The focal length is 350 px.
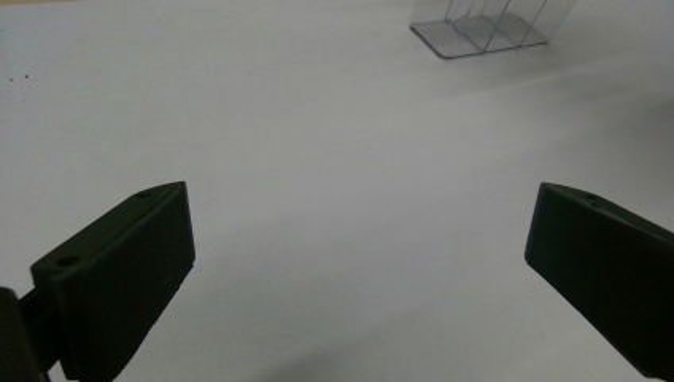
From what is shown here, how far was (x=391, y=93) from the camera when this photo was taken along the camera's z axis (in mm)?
256

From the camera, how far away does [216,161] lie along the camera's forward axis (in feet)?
0.651

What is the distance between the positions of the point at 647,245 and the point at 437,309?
10.5 centimetres

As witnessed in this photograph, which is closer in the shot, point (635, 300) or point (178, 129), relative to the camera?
point (635, 300)

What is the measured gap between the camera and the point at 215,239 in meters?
0.169

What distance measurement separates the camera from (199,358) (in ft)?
0.447

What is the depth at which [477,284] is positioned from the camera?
0.556ft

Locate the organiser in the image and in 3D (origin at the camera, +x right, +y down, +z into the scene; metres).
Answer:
(485, 31), at (0.128, -0.138, 0.295)

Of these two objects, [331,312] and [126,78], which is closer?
[331,312]

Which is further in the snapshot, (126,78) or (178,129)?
(126,78)

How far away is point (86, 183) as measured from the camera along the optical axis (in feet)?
0.590

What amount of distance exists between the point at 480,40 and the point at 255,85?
0.662ft

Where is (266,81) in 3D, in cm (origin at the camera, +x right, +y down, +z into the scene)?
(-5.1, -7.9, 24.8)

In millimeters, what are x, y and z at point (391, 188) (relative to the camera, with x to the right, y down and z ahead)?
(32, -2, 201)

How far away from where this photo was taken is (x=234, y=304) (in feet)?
0.494

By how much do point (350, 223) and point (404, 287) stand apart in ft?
0.139

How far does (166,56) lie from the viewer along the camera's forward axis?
254mm

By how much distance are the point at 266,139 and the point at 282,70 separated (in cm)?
7.3
